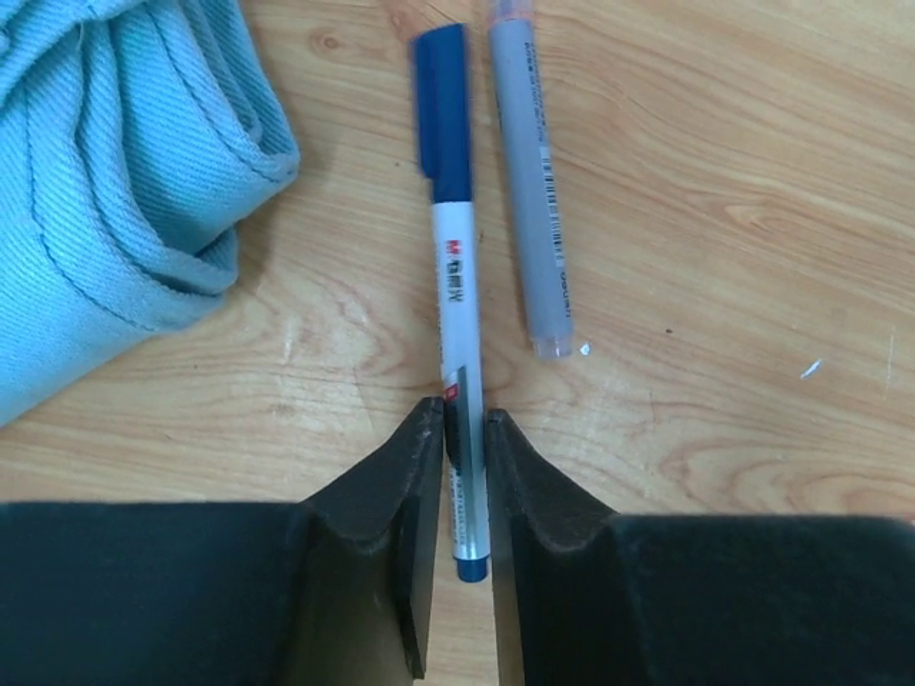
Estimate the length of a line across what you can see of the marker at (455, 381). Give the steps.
Real size ≈ 13.9 cm
Opposite edges: (438, 29), (466, 580)
Size in the image = √((466 - 438)² + (580 - 29)²) = 552 px
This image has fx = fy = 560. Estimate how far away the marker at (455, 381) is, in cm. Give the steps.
Depth = focal length × real size / size in the image = 560 × 13.9 / 552 = 14.1 cm
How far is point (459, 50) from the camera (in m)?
0.13
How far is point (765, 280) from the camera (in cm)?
15.0
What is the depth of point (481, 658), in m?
0.16
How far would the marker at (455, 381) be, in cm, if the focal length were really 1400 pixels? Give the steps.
Depth = focal length × real size / size in the image = 1400 × 13.9 / 552 = 35.3 cm
